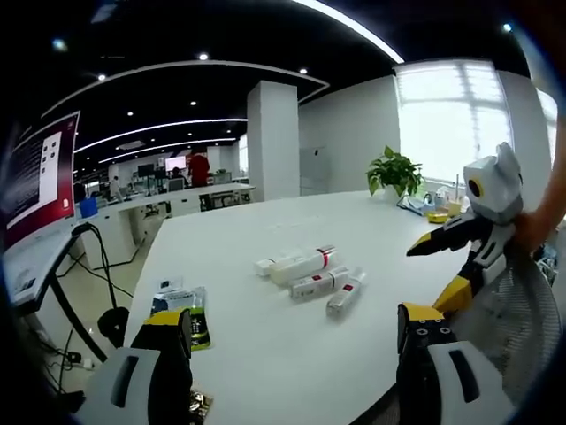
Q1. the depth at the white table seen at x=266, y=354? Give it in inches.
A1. Approximately 7.9 in.

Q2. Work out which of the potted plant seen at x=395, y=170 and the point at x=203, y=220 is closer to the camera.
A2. the point at x=203, y=220

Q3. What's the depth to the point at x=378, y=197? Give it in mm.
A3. 1356 mm or so.

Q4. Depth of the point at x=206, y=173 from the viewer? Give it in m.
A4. It's roughly 3.886 m from the lens.

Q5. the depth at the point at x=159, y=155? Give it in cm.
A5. I'd estimate 472.1 cm.

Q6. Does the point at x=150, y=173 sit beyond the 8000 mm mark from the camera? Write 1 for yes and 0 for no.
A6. 0

